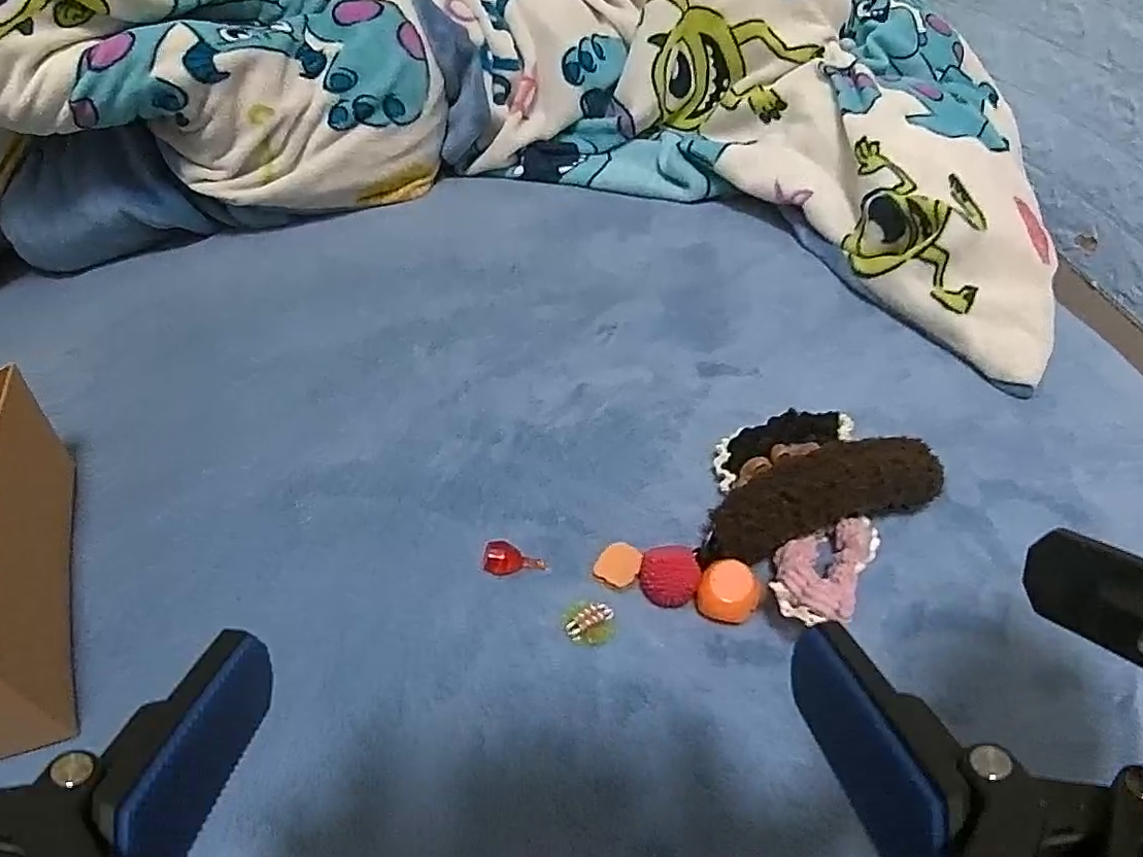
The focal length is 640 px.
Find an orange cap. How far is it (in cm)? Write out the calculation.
Pixel: (728, 592)
Opposite edges: (721, 624), (739, 561)
Span in pixels = sqrt((739 - 721)^2 + (624 - 561)^2) = 66 px
Actual span ≈ 2.6 cm
Depth = focal length * actual span / span in pixels = 640 * 2.6 / 66 = 25.2 cm
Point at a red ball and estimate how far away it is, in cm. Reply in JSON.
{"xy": [668, 574], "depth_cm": 24.0}
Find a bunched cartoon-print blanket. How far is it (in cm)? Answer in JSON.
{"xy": [398, 15], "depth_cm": 44.4}
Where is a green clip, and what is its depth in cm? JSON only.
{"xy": [589, 620], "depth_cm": 23.7}
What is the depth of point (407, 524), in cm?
27.7
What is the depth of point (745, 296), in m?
0.402
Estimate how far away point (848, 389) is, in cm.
33.7
